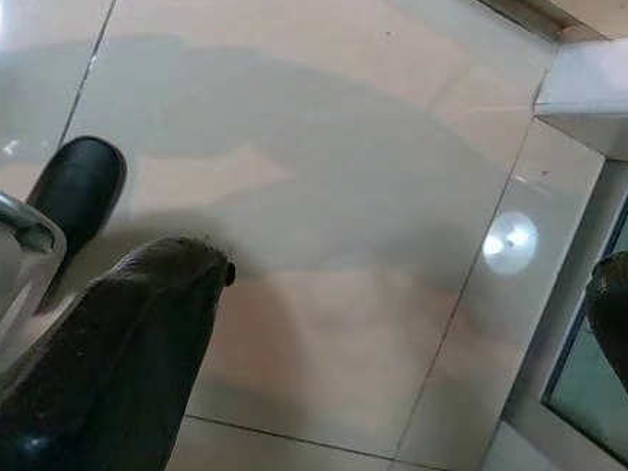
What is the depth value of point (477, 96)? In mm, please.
Somewhere near 676mm.
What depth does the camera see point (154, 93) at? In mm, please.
Around 591mm.
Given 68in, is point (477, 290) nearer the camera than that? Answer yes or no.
Yes.
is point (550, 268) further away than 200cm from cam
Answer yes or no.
No.
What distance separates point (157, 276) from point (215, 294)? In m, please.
Approximately 0.019m.
